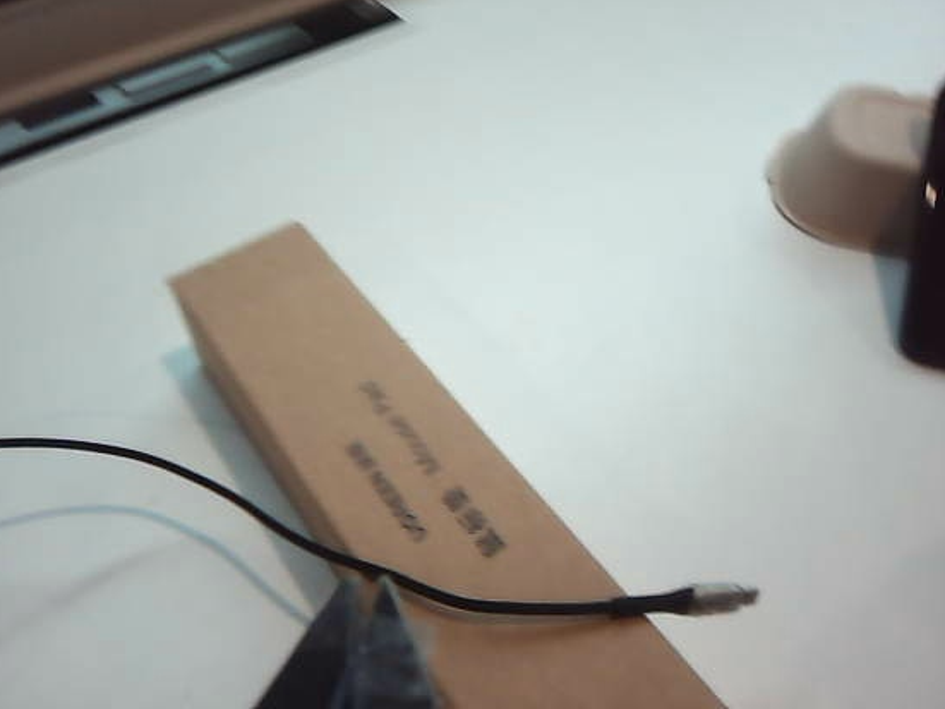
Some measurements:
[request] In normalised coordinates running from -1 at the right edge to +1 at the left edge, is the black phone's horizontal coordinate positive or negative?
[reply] negative
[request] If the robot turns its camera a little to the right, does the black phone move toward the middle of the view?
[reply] yes
